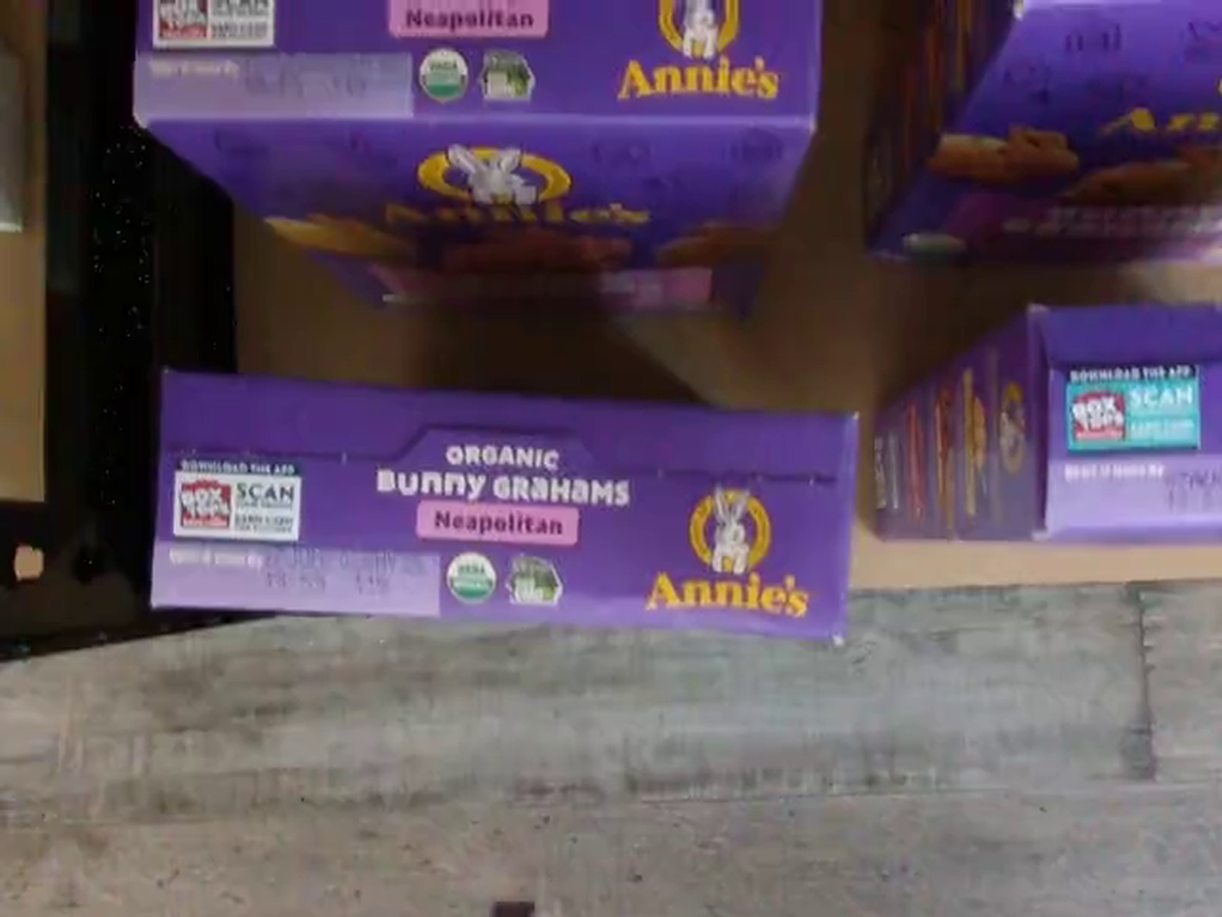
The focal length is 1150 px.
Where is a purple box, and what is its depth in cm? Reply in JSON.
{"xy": [461, 151], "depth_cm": 24.6}
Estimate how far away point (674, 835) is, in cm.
48.4
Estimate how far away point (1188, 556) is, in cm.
41.2
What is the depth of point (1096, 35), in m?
0.24
